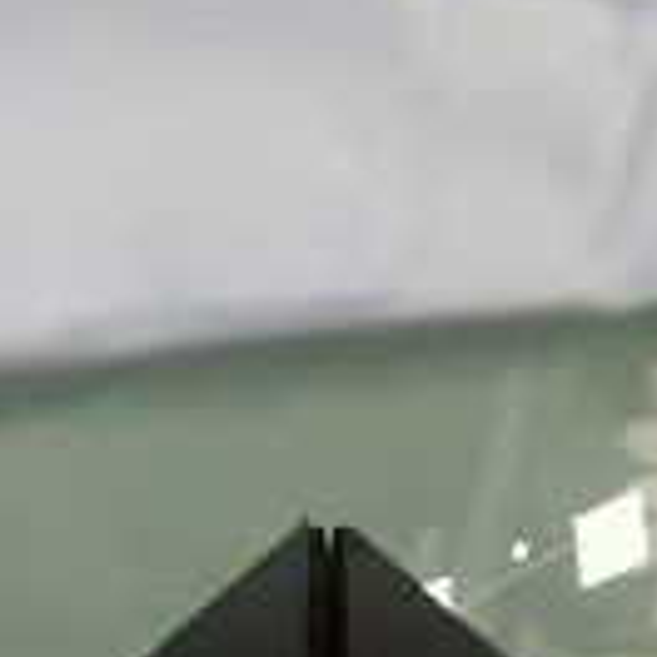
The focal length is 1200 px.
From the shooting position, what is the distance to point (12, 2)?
0.802ft

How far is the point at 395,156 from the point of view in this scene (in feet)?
0.986

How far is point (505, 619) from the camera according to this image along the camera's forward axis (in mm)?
344

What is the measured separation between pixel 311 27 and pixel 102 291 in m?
0.079

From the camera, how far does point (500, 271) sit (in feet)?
1.065

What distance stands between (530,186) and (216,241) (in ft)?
0.313

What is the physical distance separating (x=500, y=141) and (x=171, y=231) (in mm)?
97

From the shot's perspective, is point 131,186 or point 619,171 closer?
point 131,186

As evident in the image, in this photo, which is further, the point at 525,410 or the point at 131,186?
the point at 525,410

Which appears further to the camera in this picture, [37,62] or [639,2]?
[639,2]

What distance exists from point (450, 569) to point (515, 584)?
0.026 m

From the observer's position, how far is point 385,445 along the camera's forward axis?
12.29 inches

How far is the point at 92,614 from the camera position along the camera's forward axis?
0.896 ft

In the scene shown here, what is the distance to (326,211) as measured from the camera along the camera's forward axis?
11.50 inches

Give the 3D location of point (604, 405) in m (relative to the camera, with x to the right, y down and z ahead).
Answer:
(0.082, 0.023, 0.355)

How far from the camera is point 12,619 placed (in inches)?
10.35

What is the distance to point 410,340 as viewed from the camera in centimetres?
31.2

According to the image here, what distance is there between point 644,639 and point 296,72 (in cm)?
21.7

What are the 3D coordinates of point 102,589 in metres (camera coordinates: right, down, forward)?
(-0.052, 0.060, 0.274)

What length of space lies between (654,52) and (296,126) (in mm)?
120

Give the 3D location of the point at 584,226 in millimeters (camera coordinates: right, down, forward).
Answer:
(73, -29, 339)
